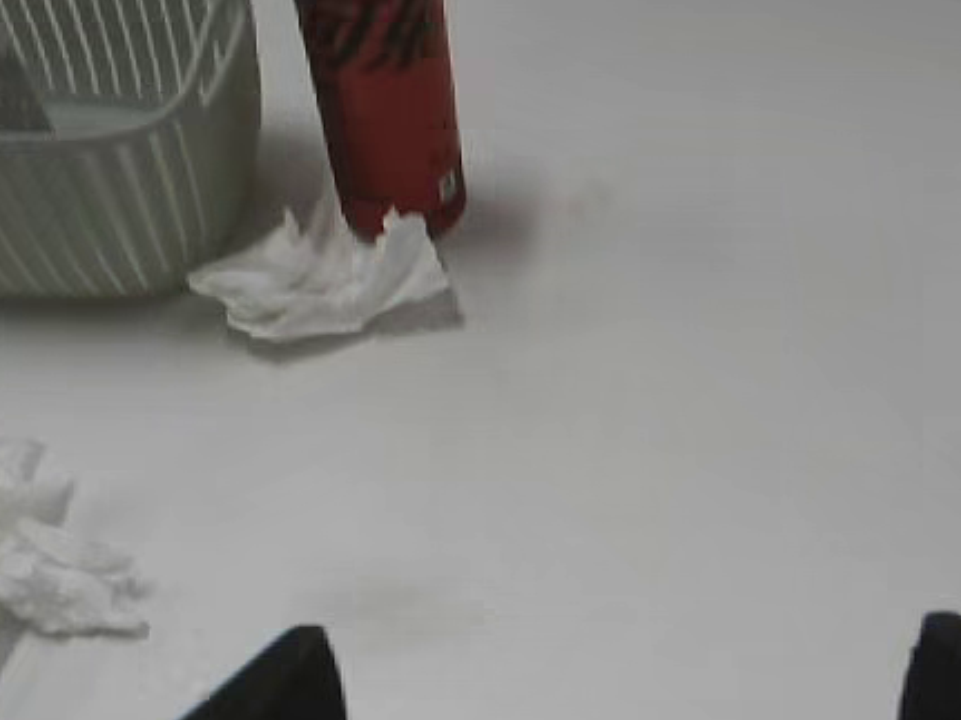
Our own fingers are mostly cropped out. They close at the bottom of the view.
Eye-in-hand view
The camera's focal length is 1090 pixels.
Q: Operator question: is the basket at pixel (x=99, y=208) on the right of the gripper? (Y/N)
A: N
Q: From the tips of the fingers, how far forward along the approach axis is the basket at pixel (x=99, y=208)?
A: 31.7 centimetres ahead.
